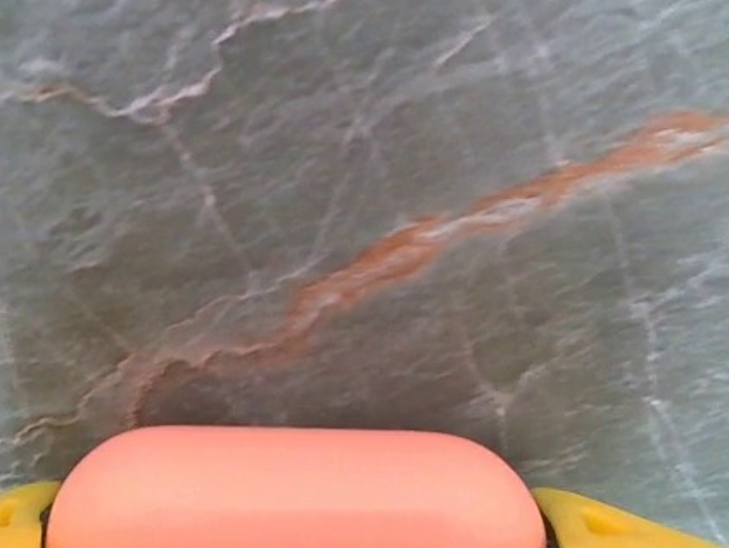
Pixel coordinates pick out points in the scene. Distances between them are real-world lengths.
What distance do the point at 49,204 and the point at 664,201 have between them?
0.072 metres

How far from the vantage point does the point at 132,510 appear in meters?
0.072

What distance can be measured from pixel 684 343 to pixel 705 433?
1.5cm

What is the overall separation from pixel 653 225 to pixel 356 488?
0.152 feet

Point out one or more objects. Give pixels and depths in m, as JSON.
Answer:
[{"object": "coral-pink charging case", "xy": [296, 528], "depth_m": 0.073}]

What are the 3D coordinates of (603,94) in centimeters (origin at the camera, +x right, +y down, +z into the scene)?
(2.6, -2.0, 7.6)

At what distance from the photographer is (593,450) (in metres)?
0.095

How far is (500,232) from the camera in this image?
0.267 ft

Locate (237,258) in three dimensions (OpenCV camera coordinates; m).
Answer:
(-0.015, -0.002, 0.080)

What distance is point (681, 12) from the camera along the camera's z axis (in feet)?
0.240

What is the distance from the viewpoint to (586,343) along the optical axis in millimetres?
88

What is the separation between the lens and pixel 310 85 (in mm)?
73

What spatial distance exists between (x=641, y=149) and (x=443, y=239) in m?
0.024

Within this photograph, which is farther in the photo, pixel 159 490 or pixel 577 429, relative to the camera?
pixel 577 429

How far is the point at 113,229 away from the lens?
0.077 meters

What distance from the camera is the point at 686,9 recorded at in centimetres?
7.3
